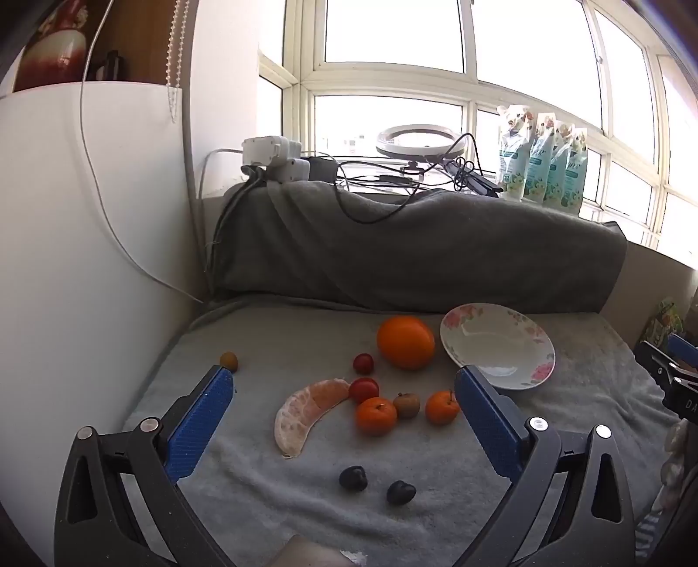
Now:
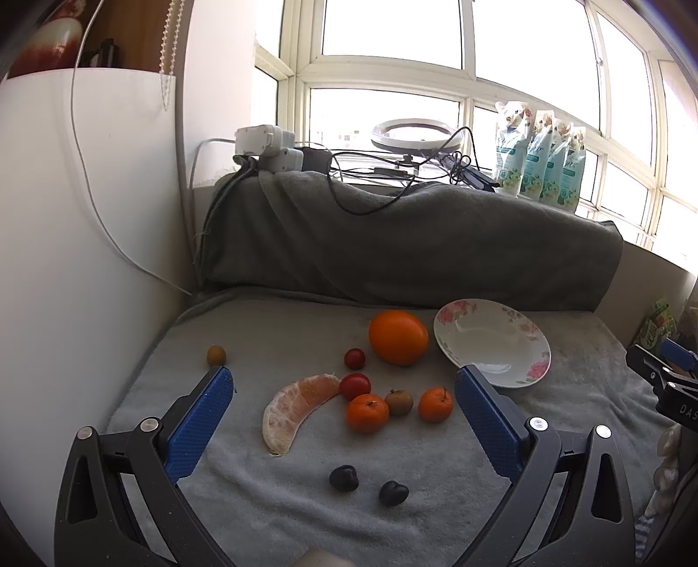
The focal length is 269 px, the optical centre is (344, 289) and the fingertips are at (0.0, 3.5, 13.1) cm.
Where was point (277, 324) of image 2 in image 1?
[288, 330]
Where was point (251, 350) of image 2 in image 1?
[263, 355]
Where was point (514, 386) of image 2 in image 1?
[519, 388]
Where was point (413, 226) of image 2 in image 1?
[419, 233]
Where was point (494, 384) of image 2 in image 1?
[497, 386]
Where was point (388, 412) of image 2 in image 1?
[396, 414]
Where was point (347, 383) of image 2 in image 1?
[357, 387]
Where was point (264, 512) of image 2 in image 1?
[276, 512]
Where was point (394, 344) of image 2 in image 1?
[401, 349]
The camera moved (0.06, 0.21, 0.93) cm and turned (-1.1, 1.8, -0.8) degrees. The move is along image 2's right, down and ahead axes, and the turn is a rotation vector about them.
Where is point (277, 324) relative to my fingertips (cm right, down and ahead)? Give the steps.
Match in image 1: (288, 330)
Lens distortion: small
Corrected for the turn = (288, 330) rotated by (1.1, -1.8, 0.8) degrees = (279, 324)
Shift in x = 279 - 277 = 2 px, too small to triangulate
Depth ≈ 37.6 cm
Right of the camera ≈ -9.6 cm
Down from the camera ≈ 4.9 cm
From the fingertips = (right, down, depth) - fingertips = (-9.6, 4.9, 37.6) - (0.0, 3.5, 13.1) = (-9.6, 1.4, 24.5) cm
Between the fingers? no
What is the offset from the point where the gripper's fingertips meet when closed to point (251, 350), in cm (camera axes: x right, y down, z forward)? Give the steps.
Match in image 1: (263, 355)
Lens distortion: small
Corrected for the turn = (263, 355) rotated by (1.1, -1.8, 0.8) degrees = (253, 349)
Shift in x = 253 - 251 = 2 px, too small to triangulate
Depth ≈ 32.8 cm
Right of the camera ≈ -12.1 cm
Down from the camera ≈ 7.8 cm
From the fingertips = (right, down, depth) - fingertips = (-12.1, 7.8, 32.8) - (0.0, 3.5, 13.1) = (-12.1, 4.3, 19.7) cm
Between the fingers? no
